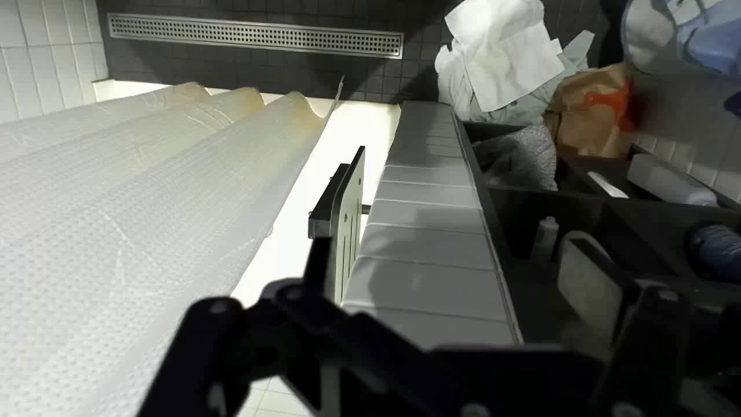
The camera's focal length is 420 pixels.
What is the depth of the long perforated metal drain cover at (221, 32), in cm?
134.8
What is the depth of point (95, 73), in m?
1.398
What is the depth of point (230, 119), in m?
1.060
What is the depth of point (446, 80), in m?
1.220
